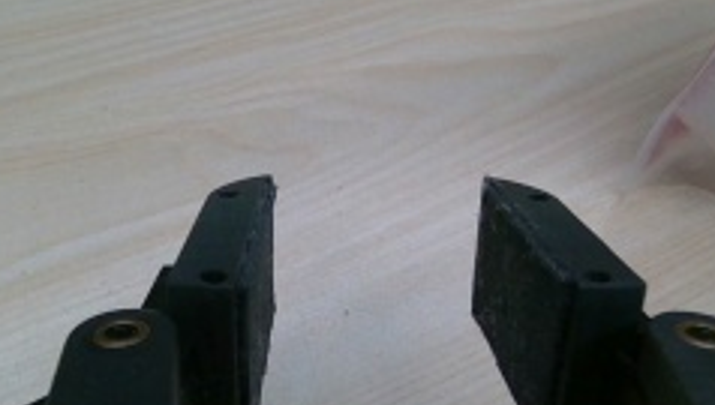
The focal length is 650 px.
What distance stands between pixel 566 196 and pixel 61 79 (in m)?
0.158

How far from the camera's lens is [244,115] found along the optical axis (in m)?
0.200

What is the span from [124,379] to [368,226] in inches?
4.60

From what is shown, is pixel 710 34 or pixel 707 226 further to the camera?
pixel 710 34

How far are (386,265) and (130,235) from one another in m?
0.068

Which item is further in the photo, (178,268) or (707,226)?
(707,226)

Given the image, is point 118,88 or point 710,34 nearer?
point 118,88

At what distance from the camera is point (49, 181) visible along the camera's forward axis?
0.179 m

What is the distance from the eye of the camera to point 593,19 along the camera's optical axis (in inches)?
9.58

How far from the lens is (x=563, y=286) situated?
0.079 metres

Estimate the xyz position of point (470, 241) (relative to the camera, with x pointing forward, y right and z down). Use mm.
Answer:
(179, 31, 11)

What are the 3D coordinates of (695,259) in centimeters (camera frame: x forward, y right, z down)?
(18.1, 9.3, 1.6)

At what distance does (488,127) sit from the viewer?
206 mm

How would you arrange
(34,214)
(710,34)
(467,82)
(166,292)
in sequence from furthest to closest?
(710,34), (467,82), (34,214), (166,292)

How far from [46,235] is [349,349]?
8.5 cm

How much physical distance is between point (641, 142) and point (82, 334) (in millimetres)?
183

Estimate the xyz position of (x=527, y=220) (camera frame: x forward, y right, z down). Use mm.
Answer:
(95, 25, 3)

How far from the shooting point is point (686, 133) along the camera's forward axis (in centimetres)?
17.8

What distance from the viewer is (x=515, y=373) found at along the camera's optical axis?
9.6cm

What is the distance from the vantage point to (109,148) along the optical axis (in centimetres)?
18.8

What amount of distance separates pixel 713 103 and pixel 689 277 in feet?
0.152

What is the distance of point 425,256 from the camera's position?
175 millimetres

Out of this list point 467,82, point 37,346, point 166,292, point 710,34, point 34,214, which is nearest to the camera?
point 166,292
